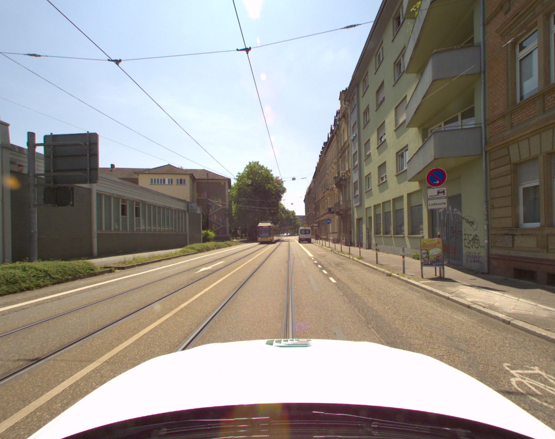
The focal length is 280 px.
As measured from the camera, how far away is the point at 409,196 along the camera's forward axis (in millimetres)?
15545

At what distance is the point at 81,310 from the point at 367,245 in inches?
844

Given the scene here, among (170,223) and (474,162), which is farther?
(170,223)

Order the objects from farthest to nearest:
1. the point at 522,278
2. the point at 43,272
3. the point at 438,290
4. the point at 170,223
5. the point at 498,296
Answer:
the point at 170,223
the point at 43,272
the point at 522,278
the point at 438,290
the point at 498,296

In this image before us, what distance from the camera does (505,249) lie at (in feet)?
27.6

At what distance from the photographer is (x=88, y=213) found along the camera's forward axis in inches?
753

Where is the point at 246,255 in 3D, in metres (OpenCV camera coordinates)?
(-2.31, 2.67, 21.00)

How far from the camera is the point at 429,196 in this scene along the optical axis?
29.3 ft

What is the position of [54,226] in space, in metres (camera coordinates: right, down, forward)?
(-12.69, 0.43, 16.32)

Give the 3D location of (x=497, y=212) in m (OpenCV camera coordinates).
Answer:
(7.02, -0.21, 8.75)

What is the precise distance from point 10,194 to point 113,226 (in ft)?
26.7

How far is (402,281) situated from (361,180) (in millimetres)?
17609

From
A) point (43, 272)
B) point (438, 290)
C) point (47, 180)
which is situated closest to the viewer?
point (438, 290)

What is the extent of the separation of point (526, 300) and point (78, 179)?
18.7m

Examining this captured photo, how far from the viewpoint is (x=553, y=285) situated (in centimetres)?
684

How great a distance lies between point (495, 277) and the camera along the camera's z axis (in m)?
8.31

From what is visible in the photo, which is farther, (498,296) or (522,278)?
(522,278)

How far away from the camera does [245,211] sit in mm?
55552

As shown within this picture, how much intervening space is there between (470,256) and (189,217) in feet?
111

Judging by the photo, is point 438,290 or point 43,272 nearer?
point 438,290

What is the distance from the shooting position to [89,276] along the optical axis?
37.5 feet

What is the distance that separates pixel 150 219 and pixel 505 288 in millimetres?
27535

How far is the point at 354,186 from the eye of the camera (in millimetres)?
27462
